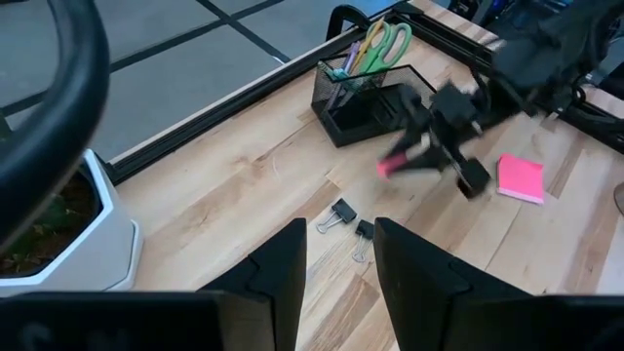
(1) Say whether the black binder clip at pixel x=343, y=211 is less than 60 centimetres from the pincer tips.
Solution: Yes
